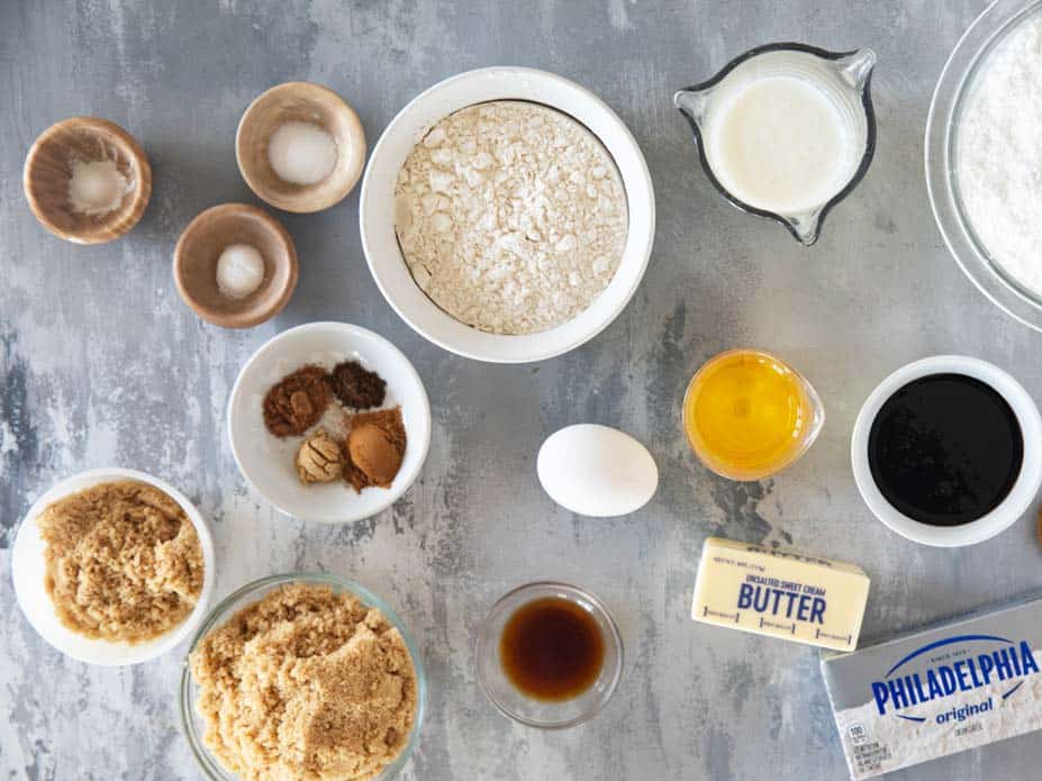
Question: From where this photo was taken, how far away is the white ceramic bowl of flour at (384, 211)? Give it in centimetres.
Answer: 56.2cm from the camera.

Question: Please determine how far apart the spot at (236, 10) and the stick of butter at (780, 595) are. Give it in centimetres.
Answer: approx 39.7cm

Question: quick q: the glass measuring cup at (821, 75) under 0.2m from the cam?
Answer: nope

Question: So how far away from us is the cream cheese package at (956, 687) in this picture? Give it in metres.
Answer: It's about 0.591m away.

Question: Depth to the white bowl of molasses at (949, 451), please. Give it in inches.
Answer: Around 22.9in.

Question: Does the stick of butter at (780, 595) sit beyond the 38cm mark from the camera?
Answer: yep

